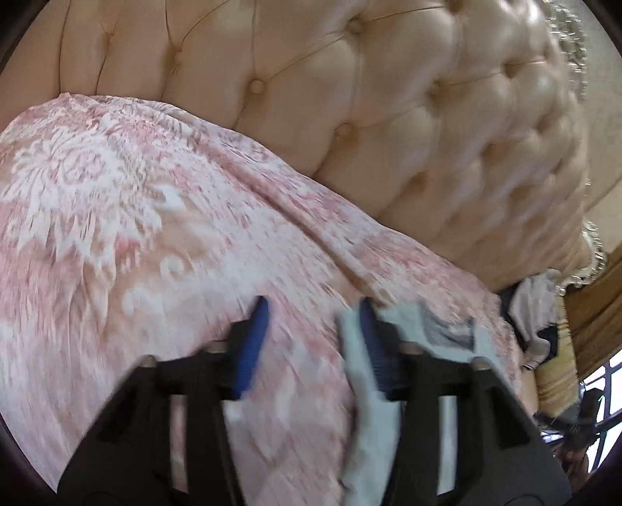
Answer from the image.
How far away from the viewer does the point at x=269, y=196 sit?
That's 24.2 centimetres.
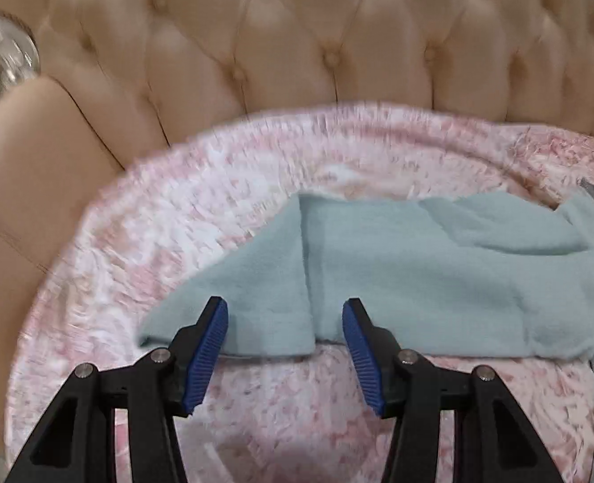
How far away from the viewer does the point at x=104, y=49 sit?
That's 25.0 centimetres.
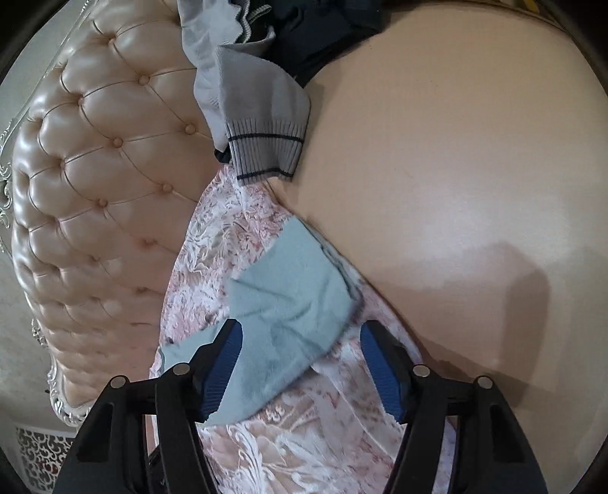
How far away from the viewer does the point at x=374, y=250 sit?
That's 12.8 centimetres.
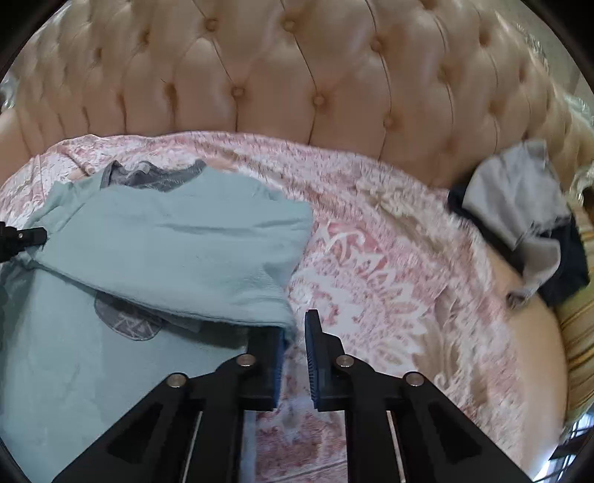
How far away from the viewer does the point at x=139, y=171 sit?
That's 19.5 centimetres.
